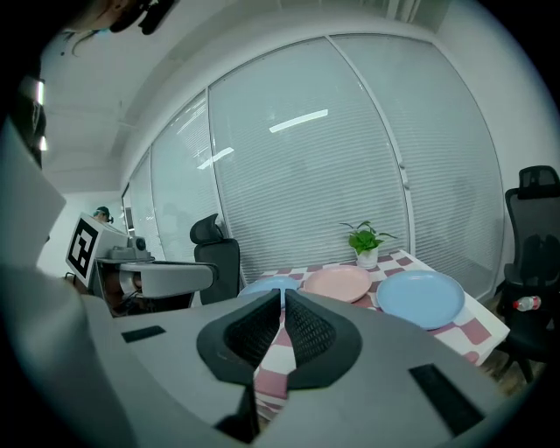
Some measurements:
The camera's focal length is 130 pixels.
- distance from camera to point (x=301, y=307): 8.4 centimetres
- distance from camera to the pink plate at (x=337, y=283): 48.9 centimetres
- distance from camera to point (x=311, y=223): 72.4 centimetres
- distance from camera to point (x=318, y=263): 73.1 centimetres
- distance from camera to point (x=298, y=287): 50.2 centimetres
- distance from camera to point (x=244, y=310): 7.0 centimetres
